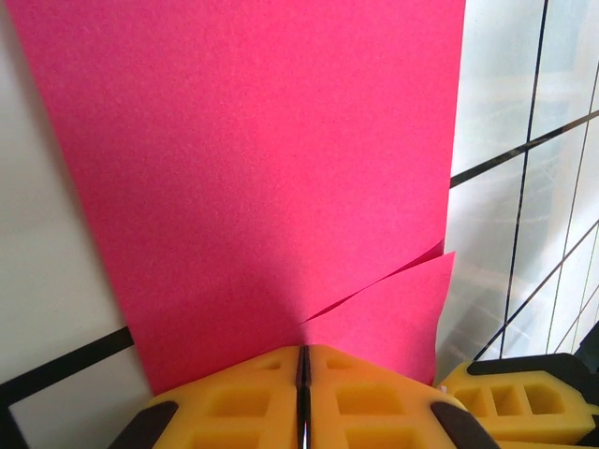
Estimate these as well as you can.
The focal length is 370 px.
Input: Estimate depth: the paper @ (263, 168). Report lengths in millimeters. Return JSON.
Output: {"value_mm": 74}
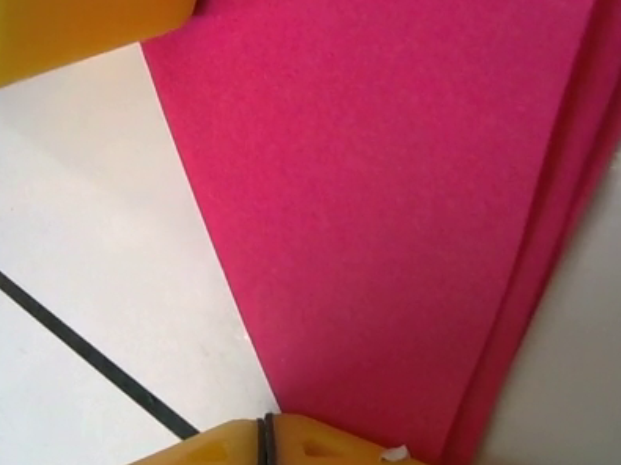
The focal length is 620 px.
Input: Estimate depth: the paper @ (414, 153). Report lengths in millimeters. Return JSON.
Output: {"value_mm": 79}
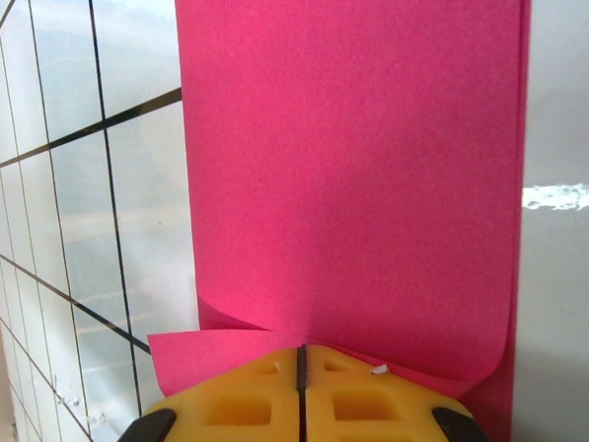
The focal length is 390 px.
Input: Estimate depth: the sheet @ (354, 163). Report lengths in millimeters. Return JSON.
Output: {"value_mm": 78}
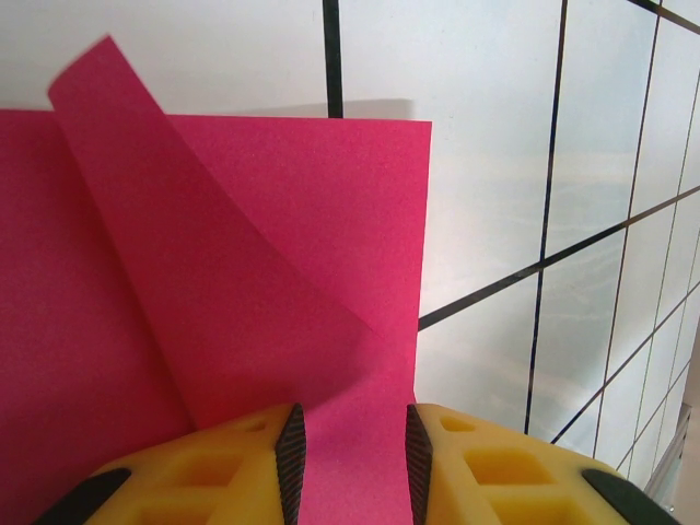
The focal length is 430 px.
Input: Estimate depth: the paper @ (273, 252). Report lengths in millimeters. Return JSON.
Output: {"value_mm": 81}
